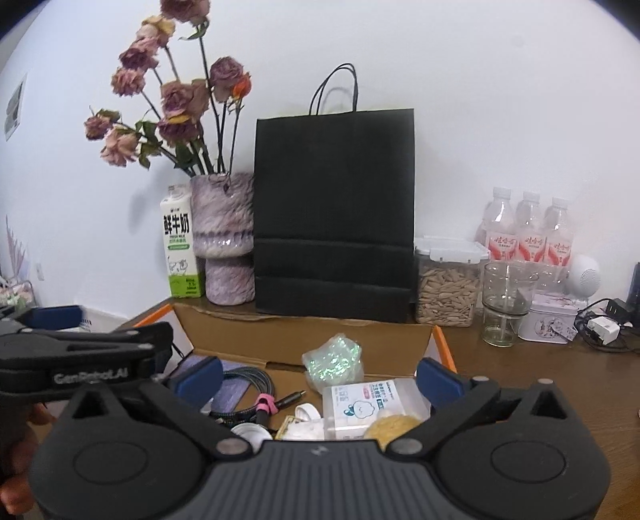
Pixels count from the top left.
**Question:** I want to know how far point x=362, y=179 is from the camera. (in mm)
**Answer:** 405 millimetres.

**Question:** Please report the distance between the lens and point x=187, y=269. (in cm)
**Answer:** 56.5 centimetres.

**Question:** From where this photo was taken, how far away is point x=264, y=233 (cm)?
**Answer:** 47.4 centimetres.

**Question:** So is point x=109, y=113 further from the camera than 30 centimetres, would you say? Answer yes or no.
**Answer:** Yes.

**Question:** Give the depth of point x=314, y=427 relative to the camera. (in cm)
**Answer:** 22.5 centimetres.

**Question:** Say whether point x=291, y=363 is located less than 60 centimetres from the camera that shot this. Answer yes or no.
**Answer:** Yes.

